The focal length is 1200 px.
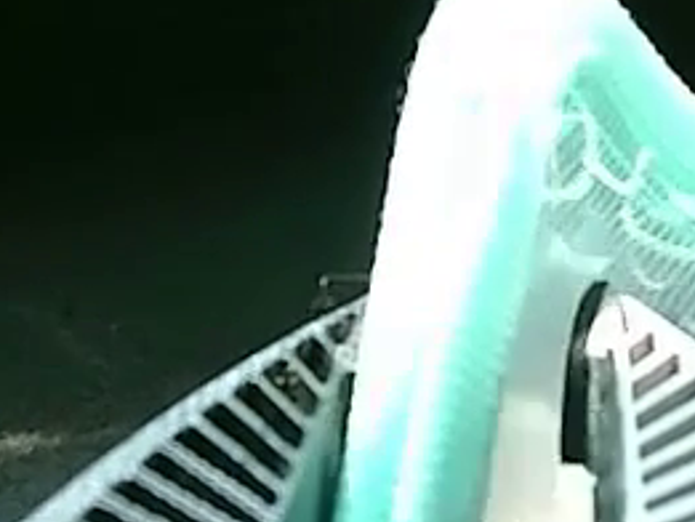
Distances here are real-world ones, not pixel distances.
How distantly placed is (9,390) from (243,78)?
5.19 inches

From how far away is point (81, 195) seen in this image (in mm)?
388

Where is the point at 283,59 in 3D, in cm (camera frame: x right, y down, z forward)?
(-2.2, -7.0, 41.9)

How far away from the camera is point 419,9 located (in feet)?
1.41

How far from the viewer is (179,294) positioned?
35.7 centimetres

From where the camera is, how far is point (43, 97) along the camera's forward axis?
41.7 centimetres

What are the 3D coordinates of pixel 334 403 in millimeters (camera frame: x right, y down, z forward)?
(-1, 14, 118)

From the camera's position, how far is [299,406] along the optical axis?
11.5 cm

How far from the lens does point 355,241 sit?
14.28 inches

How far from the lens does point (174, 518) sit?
102mm

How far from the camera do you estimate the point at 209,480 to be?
105 millimetres

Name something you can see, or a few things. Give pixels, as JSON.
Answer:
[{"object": "pouch", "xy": [525, 187]}]
